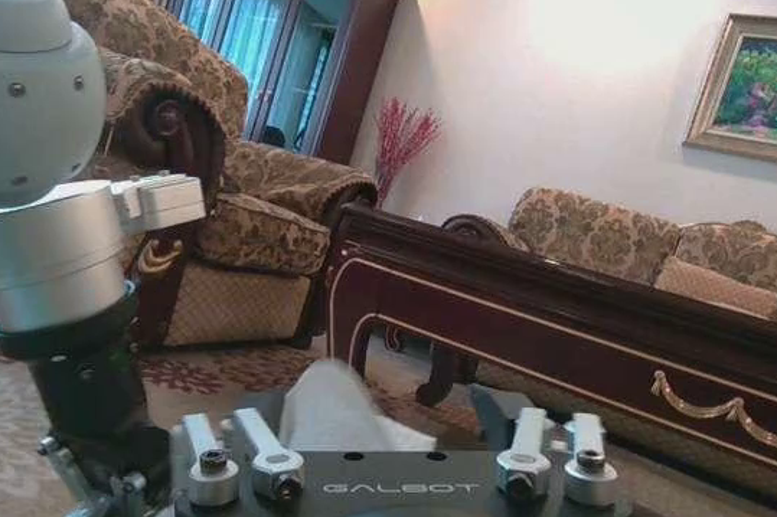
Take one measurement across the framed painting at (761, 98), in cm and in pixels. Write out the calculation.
True span: about 66.5 cm
Edge pixels: (752, 157), (775, 17)
Apparent span = sqrt((775 - 752)^2 + (157 - 17)^2) = 142 px
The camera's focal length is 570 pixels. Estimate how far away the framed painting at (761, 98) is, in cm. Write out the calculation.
Depth = focal length * true span / apparent span = 570 * 66.5 / 142 = 266.9 cm
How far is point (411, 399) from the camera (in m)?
1.790
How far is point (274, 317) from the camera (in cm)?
180.6
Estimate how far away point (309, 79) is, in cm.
341.1
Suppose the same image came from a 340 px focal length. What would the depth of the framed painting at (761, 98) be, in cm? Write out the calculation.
Depth = focal length * true span / apparent span = 340 * 66.5 / 142 = 159.2 cm
